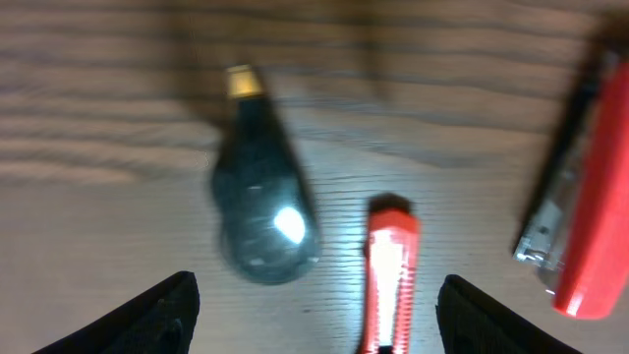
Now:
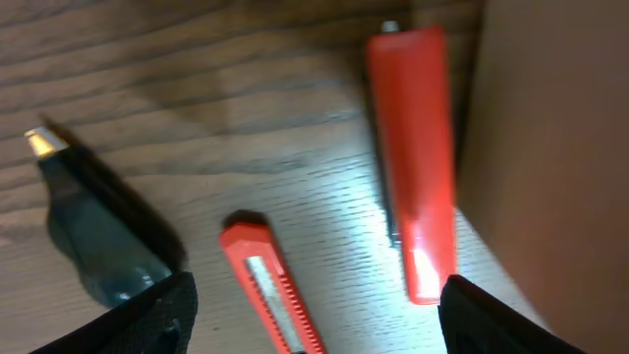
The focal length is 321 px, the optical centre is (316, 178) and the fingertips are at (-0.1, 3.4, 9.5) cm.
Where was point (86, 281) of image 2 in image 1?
[223, 238]
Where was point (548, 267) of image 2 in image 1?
out of view
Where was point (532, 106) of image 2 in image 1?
out of view
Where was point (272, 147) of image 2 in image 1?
[453, 141]
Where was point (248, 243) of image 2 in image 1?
[397, 230]
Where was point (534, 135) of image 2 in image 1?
out of view
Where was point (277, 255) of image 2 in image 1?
[416, 247]
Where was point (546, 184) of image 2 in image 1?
out of view
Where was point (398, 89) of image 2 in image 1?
out of view
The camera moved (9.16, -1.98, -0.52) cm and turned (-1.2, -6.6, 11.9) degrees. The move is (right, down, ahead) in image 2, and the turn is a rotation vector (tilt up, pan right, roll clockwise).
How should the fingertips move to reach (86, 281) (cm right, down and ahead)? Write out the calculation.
In image 1: (223, 238)
Lens distortion: small
Without the rotation = (223, 238) rotated by (1.2, 6.6, -11.9) degrees = (275, 243)
Parallax in x = 275 - 86 = 189 px
Pixels from centre = 275 - 316 = -41 px
Depth = (focal length × move right - pixels from centre × move ahead) / parallax = (321 × 9.16 - (-41) × (-0.52)) / 189 = (2940.36 - 21.32) / 189 = 2919.04 / 189 = 15.4 cm
Right of the camera ≈ -11.2 cm
Down from the camera ≈ 5.1 cm
Offset = (right, down, depth) - fingertips = (-11.2, 5.1, 15.4) - (-0.1, 3.4, 9.5) = (-11.1, 1.7, 5.9) cm
Is that point where the fingertips would close? no
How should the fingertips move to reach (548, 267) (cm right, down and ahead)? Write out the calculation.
In image 1: out of view, so can't triangulate
Depth ≈ 8.8 cm
Right of the camera = (x - centre x) × depth / focal length = (548 - 316) × 8.8 / 321 = 6.4 cm
Down from the camera = (y - centre y) × depth / focal length = (267 - 178) × 8.8 / 321 = 2.4 cm
Offset = (right, down, depth) - fingertips = (6.4, 2.4, 8.8) - (-0.1, 3.4, 9.5) = (6.5, -1.0, -0.7) cm
Is that point where the fingertips would close? no
